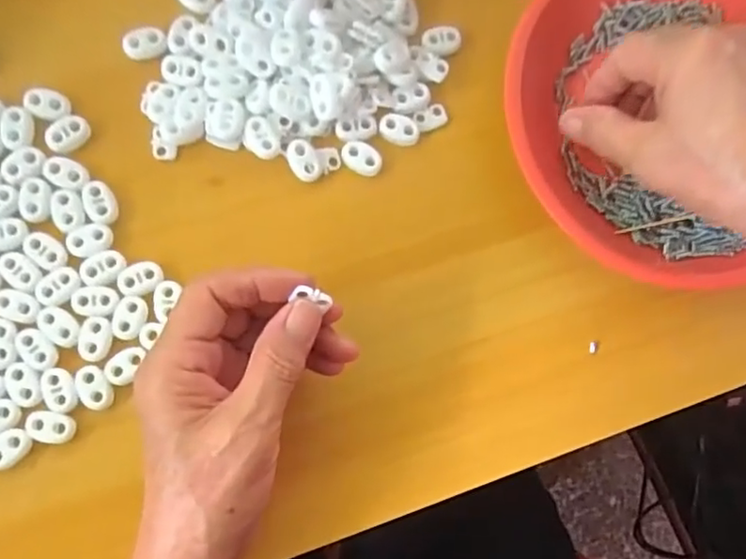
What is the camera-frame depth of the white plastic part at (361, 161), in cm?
33.0
